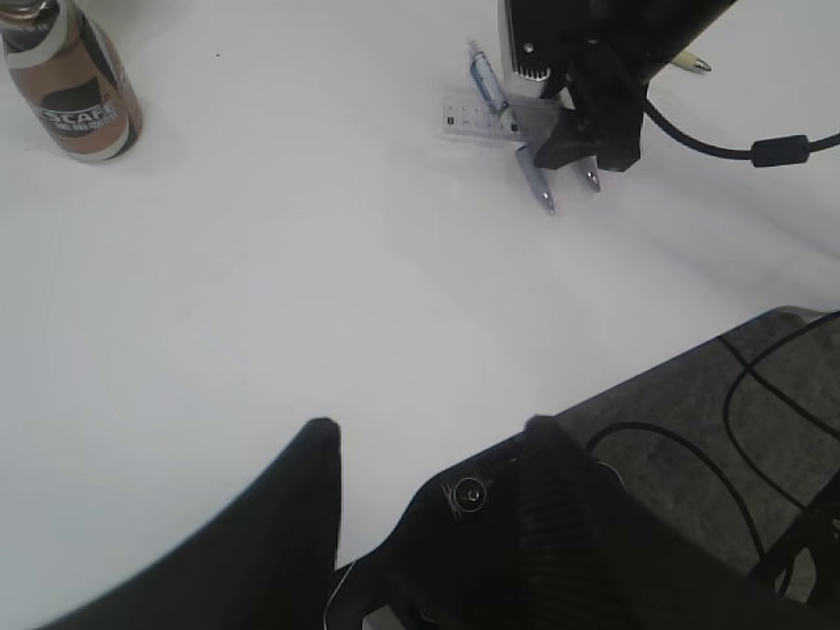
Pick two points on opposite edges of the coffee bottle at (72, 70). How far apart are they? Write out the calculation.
True size ≈ 5.4 cm
Edges: (24, 95), (114, 50)
Apparent size = √((114 - 24)² + (95 - 50)²) = 101 px
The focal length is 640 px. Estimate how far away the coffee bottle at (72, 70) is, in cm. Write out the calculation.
Distance = focal length × true size / apparent size = 640 × 5.4 / 101 = 34.2 cm
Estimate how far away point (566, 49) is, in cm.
37.6
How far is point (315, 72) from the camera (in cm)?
47.7
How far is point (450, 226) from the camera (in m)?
0.468
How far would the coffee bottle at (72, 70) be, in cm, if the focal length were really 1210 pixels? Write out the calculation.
Distance = focal length × true size / apparent size = 1210 × 5.4 / 101 = 64.7 cm
